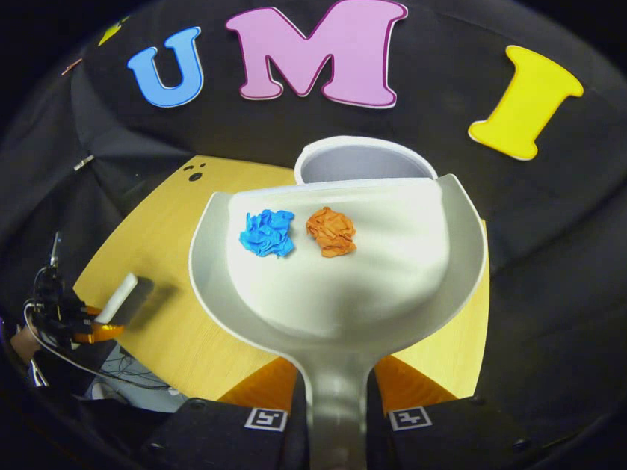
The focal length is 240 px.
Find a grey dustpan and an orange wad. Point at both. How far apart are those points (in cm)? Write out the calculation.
Grey dustpan: at (371, 270), depth: about 15.4 cm
Orange wad: at (332, 231), depth: about 16.0 cm
Difference across the image: about 3.9 cm
Depth difference = 16.0 - 15.4 = 0.6 cm
Total distance = sqrt(difference across the image^2 + depth difference^2) = sqrt(3.9^2 + 0.6^2) = 3.9 cm
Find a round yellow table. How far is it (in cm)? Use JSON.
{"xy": [169, 322], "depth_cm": 29.1}
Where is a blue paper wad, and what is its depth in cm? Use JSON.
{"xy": [267, 232], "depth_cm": 16.4}
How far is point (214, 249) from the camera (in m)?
0.16
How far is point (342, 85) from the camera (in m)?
0.25
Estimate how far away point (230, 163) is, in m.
0.52
